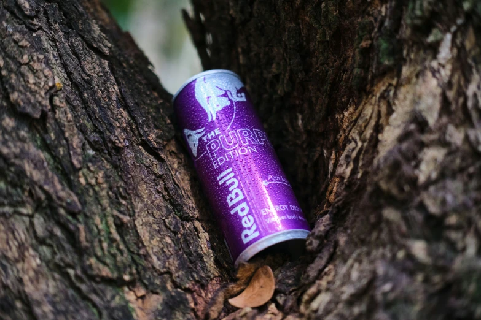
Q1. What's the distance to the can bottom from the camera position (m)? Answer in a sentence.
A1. The distance between the lens and the can bottom is 0.384 m.

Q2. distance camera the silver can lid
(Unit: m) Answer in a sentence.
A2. The camera's distance to the silver can lid comes out to 0.442 m.

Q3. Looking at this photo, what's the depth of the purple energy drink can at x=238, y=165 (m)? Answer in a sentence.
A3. The z-distance from the camera to the purple energy drink can at x=238, y=165 is 0.406 m.

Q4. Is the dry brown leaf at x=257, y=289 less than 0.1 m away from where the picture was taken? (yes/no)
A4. No

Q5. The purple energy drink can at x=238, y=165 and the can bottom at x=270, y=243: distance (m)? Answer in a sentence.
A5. The direct distance between the purple energy drink can at x=238, y=165 and the can bottom at x=270, y=243 works out to 0.059 m.

